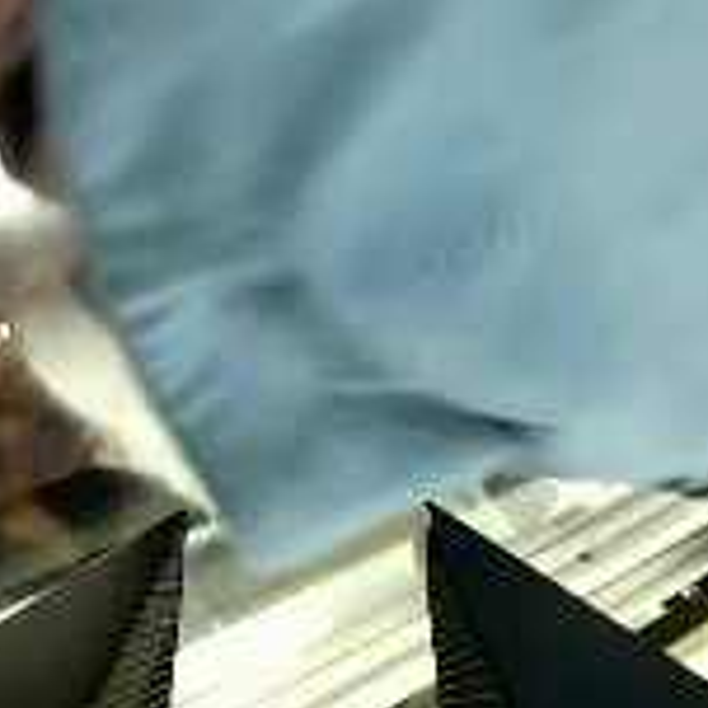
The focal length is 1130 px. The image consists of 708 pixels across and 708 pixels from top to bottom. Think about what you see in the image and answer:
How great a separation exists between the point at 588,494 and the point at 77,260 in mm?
329

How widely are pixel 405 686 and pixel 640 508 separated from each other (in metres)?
0.15

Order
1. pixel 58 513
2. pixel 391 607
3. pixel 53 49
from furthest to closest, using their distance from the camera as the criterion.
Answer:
pixel 391 607, pixel 58 513, pixel 53 49

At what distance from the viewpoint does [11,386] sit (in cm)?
23.6

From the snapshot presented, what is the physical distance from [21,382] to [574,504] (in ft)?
1.02

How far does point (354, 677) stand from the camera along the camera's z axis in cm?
42.0

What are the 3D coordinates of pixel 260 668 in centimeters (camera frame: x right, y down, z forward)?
(-3.3, 11.1, 39.4)

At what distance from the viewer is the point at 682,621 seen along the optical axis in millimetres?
694

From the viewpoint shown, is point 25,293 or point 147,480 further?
point 147,480

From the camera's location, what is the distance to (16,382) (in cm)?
23.6

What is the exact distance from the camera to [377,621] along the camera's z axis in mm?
430

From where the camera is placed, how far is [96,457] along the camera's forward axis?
27.5 centimetres

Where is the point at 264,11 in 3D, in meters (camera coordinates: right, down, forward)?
(-0.015, -0.059, 0.195)

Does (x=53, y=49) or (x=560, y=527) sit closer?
(x=53, y=49)

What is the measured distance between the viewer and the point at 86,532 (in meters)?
0.30

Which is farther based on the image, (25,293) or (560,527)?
(560,527)

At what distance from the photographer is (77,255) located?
217mm

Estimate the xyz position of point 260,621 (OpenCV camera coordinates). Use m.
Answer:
(-0.032, 0.093, 0.388)

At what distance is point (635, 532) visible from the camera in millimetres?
514

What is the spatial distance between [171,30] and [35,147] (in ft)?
0.10

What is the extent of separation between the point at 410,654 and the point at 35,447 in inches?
8.77

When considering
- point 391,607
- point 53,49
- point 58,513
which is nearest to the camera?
point 53,49

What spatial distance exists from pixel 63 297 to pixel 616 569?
1.157 ft
